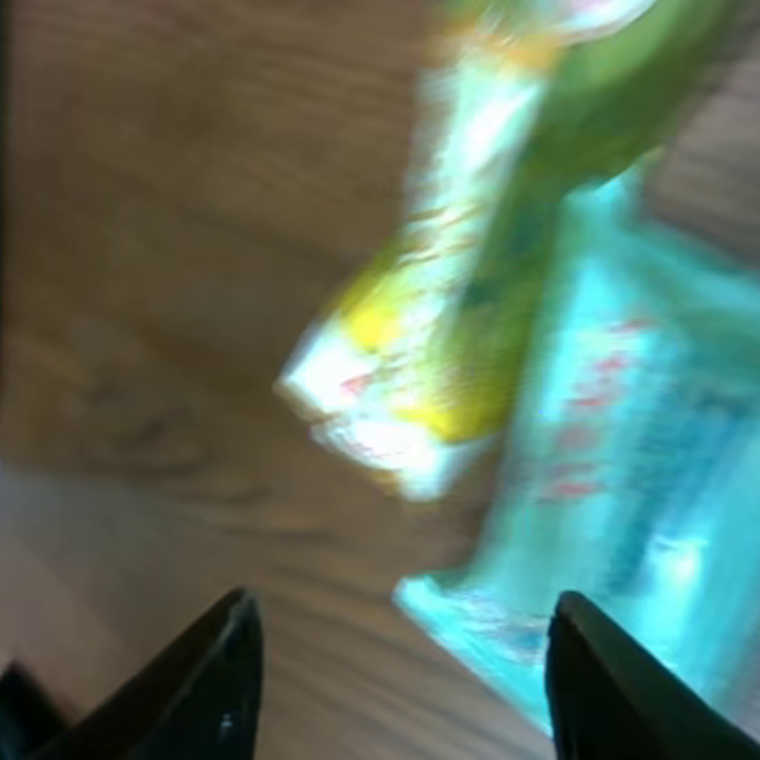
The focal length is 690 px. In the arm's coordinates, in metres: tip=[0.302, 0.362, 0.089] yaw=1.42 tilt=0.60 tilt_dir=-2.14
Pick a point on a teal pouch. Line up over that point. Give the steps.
Teal pouch: at (733, 402)
Going straight down, the gripper lands at: (598, 454)
Gap right in the image ≈ 0.030 m
Gap up in the image ≈ 0.018 m
Image right, in the arm's axes = (cos(yaw), sin(yaw)) = (cos(1.42), sin(1.42)) = (0.150, 0.989)
Image up, in the arm's axes = (-sin(yaw), cos(yaw)) = (-0.989, 0.150)
Move = gap right · image right + gap up · image up = 0.030 · (0.150, 0.989) + 0.018 · (-0.989, 0.150) = (-0.013, 0.032) m
New position = tip + move = (0.302, 0.362) + (-0.013, 0.032) = (0.289, 0.394) m
Length of the move = √((-0.013)² + 0.032²) = 0.035 m
Lined up to begin with (within 0.02 m)? 0.035 ≥ 0.02, so no
